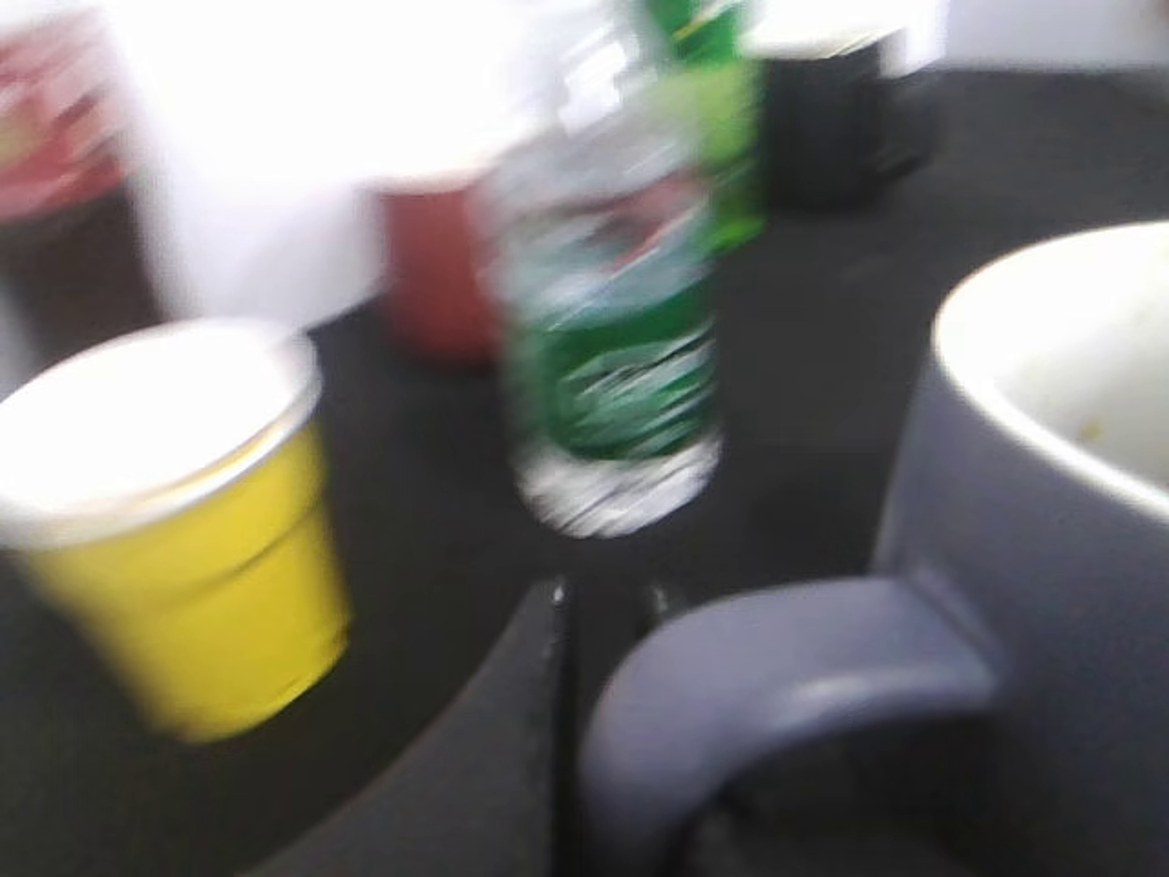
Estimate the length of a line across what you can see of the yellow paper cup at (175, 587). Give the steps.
Actual size: about 9.4 cm
Edges: (145, 331), (194, 741)
Apparent size = sqrt((194 - 145)^2 + (741 - 331)^2) = 413 px
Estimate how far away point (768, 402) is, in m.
0.31
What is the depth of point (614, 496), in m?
0.25
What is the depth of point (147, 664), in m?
0.19
